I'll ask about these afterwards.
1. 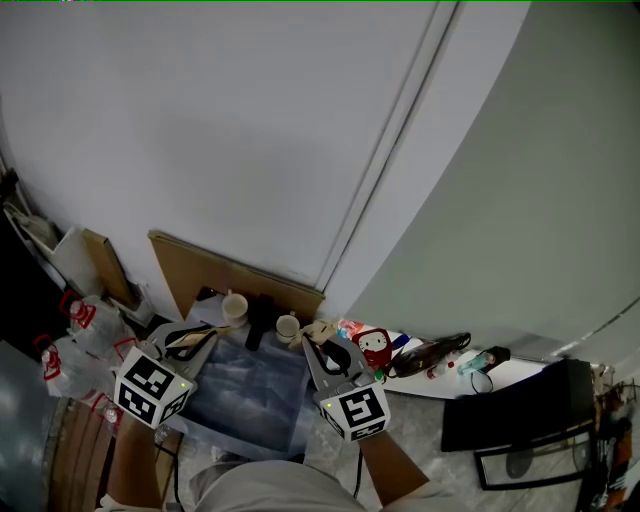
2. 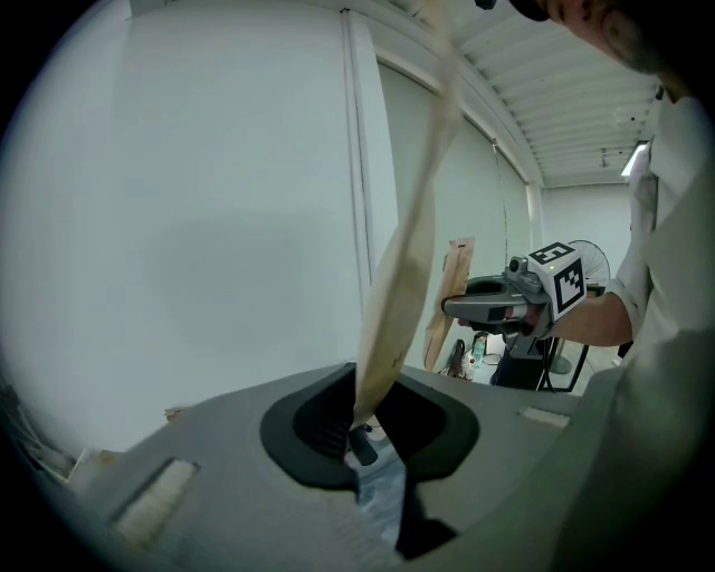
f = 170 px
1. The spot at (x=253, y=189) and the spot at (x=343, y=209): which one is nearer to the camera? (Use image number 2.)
spot at (x=253, y=189)
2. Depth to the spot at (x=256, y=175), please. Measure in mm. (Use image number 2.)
303
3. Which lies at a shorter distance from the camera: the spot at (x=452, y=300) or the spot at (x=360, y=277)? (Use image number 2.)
spot at (x=452, y=300)
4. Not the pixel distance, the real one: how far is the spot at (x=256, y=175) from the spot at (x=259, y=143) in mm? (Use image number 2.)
88
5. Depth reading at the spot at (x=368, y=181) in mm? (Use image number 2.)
411
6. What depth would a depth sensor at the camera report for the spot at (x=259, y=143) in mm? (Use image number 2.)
290
